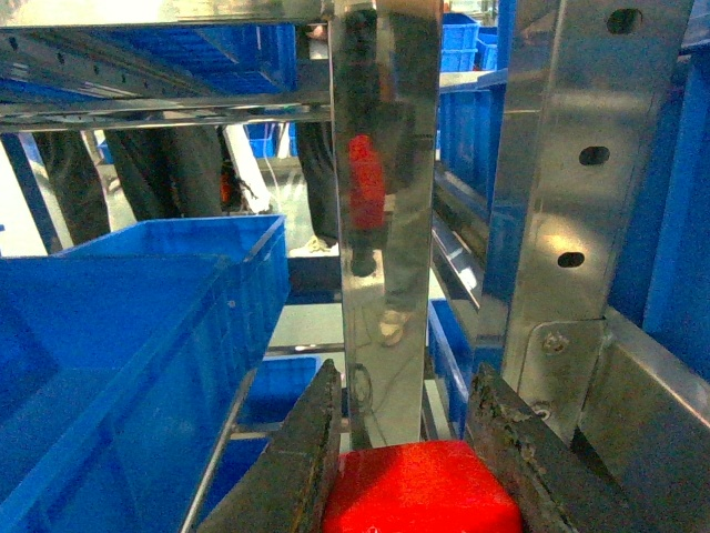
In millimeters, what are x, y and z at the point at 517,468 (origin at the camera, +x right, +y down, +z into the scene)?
(25, 31, 72)

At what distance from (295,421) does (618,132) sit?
18.5 cm

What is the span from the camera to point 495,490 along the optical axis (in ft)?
0.26

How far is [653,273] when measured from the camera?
244 mm

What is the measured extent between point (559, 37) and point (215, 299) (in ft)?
1.36

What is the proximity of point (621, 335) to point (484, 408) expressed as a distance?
0.20 meters

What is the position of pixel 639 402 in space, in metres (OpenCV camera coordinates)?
(0.137, 0.061, 0.219)

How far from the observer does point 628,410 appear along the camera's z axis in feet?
0.75

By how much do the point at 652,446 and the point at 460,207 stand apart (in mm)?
413

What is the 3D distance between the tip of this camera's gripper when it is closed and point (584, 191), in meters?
0.15

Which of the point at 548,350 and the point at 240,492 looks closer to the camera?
the point at 240,492

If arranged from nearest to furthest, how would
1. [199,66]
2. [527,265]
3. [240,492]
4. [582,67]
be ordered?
[240,492] < [582,67] < [527,265] < [199,66]

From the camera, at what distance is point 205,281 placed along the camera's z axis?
47.4cm

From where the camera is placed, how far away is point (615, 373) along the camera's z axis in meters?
0.24

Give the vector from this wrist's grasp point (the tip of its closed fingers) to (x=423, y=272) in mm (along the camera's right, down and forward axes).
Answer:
(17, -25, 92)

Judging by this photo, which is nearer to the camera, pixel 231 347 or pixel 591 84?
pixel 591 84

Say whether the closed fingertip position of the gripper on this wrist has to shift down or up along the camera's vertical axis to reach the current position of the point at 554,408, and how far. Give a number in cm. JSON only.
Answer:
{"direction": "down", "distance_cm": 5.6}

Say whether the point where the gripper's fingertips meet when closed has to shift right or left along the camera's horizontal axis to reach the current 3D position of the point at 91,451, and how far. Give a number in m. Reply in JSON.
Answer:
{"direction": "left", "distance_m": 0.172}

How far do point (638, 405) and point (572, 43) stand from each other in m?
0.17

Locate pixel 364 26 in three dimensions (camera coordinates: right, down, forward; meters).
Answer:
(0.000, -0.085, 0.148)

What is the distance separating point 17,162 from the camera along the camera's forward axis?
0.89m

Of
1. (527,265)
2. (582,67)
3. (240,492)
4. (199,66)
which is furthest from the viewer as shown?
(199,66)

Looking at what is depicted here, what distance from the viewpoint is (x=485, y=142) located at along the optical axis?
2.100 ft

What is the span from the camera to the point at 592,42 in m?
0.17

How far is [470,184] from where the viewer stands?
2.412ft

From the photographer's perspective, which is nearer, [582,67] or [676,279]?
[582,67]
